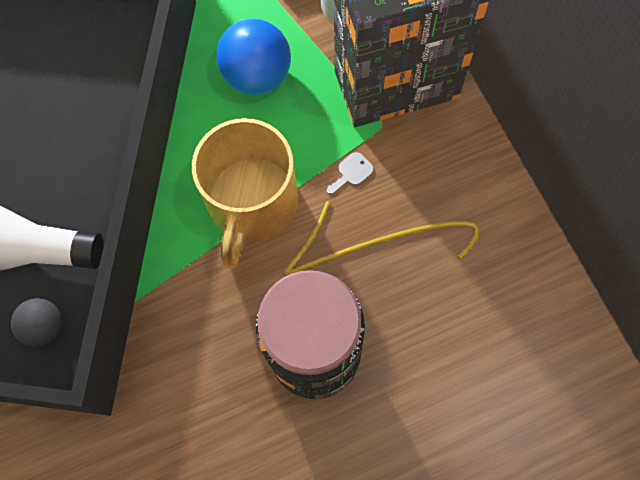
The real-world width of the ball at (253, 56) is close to 64 millimetres.
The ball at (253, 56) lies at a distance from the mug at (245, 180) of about 109 millimetres.
